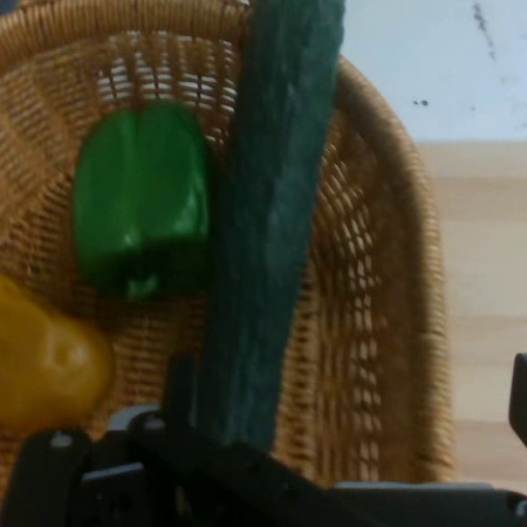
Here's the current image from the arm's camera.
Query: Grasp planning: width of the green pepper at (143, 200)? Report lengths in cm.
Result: 5.9 cm or so.
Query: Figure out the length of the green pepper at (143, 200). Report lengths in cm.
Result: Probably 8.3 cm.
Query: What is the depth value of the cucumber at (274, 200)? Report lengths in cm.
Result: The camera is 26.0 cm from the cucumber at (274, 200).
